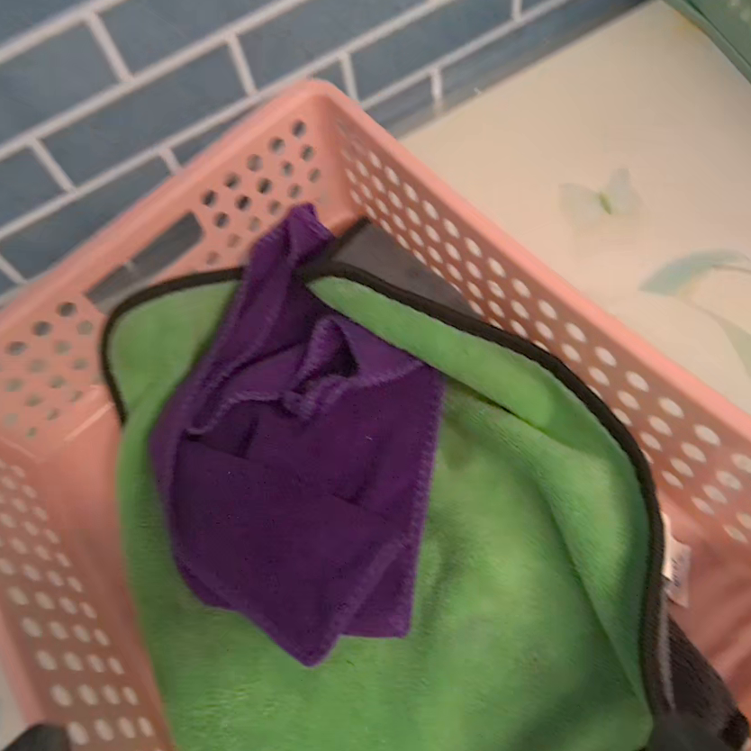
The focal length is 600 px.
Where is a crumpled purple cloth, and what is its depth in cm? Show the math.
Location: (309, 482)
Edges: (265, 632), (324, 227)
Apparent size = √((324 − 265)² + (632 − 227)²) = 409 px
Physical size ≈ 20.0 cm
Depth = focal length × physical size ÷ apparent size = 600 × 20.0 ÷ 409 = 29.3 cm
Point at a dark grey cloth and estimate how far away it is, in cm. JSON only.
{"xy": [394, 257], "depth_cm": 33.4}
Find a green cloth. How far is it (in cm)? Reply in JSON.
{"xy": [449, 603], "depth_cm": 25.9}
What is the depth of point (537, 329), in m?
0.266
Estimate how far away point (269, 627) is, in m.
0.256
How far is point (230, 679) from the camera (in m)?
0.254
